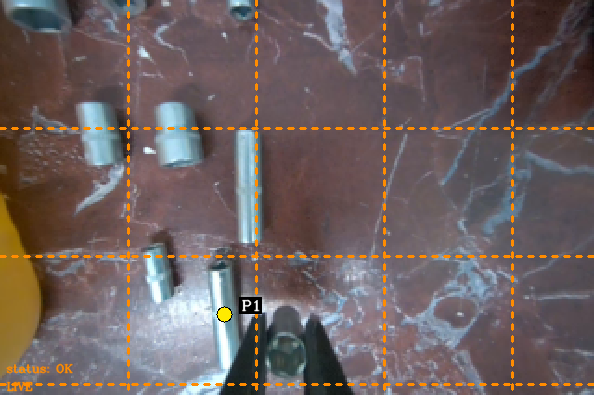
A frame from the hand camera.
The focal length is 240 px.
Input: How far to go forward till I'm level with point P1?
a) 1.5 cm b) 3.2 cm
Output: a
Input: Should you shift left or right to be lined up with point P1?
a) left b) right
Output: a
